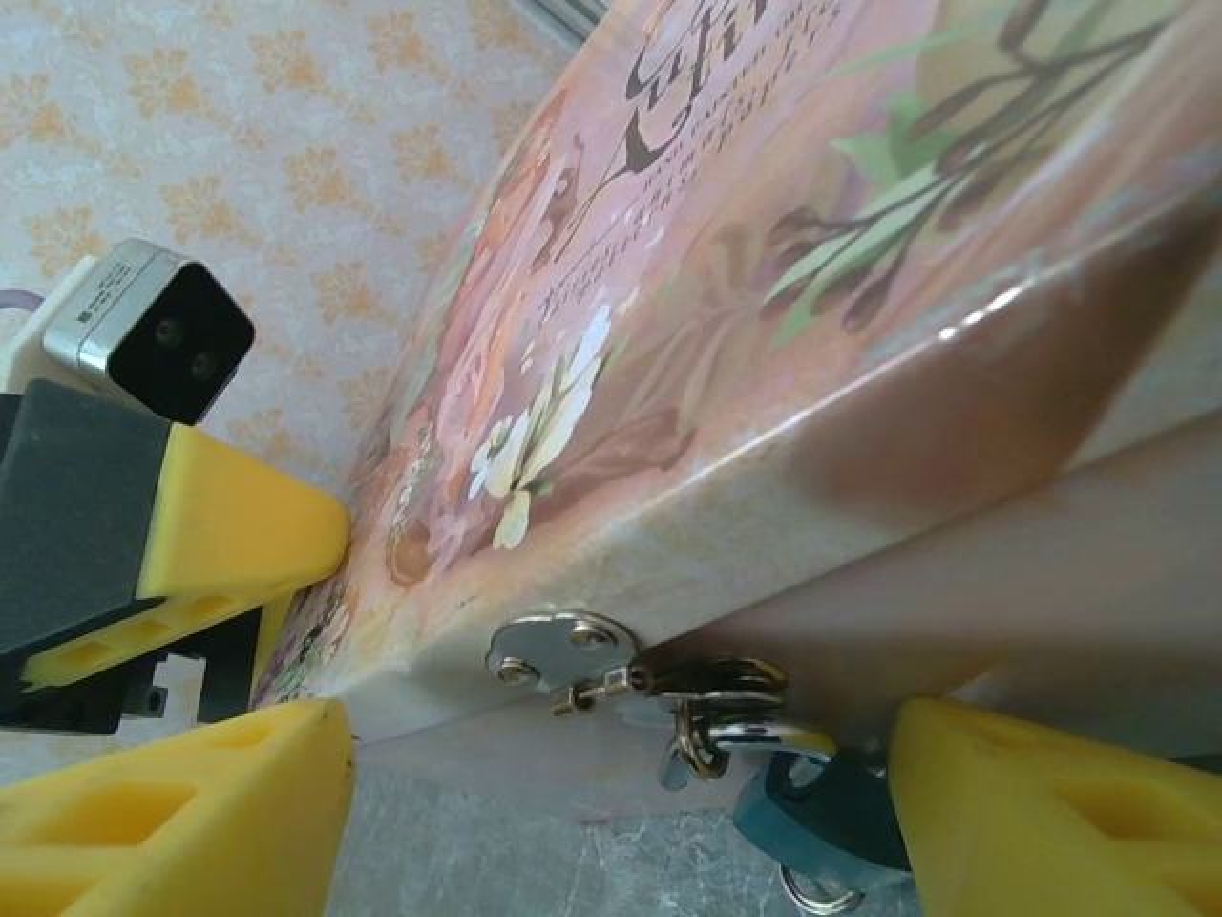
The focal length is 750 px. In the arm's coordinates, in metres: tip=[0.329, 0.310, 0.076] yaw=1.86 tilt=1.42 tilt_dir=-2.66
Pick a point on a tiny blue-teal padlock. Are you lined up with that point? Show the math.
Tiny blue-teal padlock: at (818, 812)
Going straight down, the gripper lands at: (621, 733)
Error right in the image ≈ 0.001 m
Error up in the image ≈ -0.001 m
Image right, in the arm's axes = (cos(yaw), sin(yaw)) = (cos(1.86), sin(1.86)) = (-0.285, 0.958)
Image up, in the arm's axes = (-sin(yaw), cos(yaw)) = (-0.958, -0.285)
Move = error right × image right + error up × image up = 0.001 × (-0.285, 0.958) + (-0.001) × (-0.958, -0.285) = (0.001, 0.001) m
Goal = tip + move = (0.329, 0.310) + (0.001, 0.001) = (0.330, 0.311) m
Distance to move = √(0.001² + 0.001²) = 0.001 m
Lined up (within 0.02 m)? 0.001 < 0.02, so yes
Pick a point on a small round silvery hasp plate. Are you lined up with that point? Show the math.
Small round silvery hasp plate: at (562, 648)
Going straight down, the gripper lands at: (621, 733)
Error right in the image ≈ 0.011 m, after correcting for the viewing angle (in raw pixels, the point is left of the landing spot)
Error up in the image ≈ -0.001 m
Image right, in the arm's axes = (cos(yaw), sin(yaw)) = (cos(1.86), sin(1.86)) = (-0.285, 0.958)
Image up, in the arm's axes = (-sin(yaw), cos(yaw)) = (-0.958, -0.285)
Move = error right × image right + error up × image up = 0.011 × (-0.285, 0.958) + (-0.001) × (-0.958, -0.285) = (-0.002, 0.011) m
Goal = tip + move = (0.329, 0.310) + (-0.002, 0.011) = (0.327, 0.321) m
Distance to move = √((-0.002)² + 0.011²) = 0.011 m
Lined up (within 0.02 m)? 0.011 < 0.02, so yes
